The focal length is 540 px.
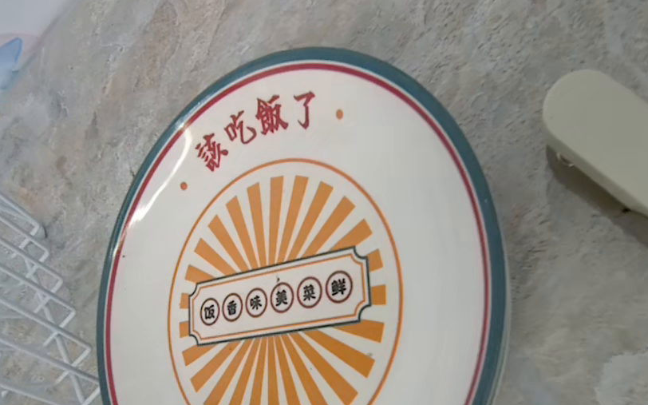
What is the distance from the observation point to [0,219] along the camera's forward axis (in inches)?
15.07

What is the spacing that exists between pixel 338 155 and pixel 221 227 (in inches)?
2.75

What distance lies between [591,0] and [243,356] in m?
0.196

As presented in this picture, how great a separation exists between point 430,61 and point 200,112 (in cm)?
10.9

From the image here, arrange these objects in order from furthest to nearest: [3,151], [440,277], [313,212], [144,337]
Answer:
[3,151] > [144,337] > [313,212] > [440,277]

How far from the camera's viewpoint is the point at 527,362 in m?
0.202

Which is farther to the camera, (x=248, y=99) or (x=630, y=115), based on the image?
(x=248, y=99)

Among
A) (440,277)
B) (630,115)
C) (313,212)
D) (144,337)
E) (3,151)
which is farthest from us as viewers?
(3,151)

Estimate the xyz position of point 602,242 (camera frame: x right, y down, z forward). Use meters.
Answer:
(0.099, 0.015, 0.201)

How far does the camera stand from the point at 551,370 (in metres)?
0.196

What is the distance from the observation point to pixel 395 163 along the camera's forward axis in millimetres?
217

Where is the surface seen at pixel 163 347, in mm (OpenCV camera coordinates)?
(-83, 69, 261)

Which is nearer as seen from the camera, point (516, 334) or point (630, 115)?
point (630, 115)

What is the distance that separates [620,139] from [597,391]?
8.1 cm

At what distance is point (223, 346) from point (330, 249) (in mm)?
69

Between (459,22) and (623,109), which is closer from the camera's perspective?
(623,109)

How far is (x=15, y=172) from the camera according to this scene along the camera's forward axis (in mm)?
410

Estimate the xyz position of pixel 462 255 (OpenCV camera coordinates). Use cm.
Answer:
(4.6, 1.8, 18.6)

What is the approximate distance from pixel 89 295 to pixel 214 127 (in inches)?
5.86

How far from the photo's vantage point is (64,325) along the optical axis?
13.36 inches

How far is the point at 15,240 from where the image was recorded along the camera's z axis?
0.389m

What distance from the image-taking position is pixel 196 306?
0.856 feet

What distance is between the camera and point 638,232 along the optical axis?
0.195 m
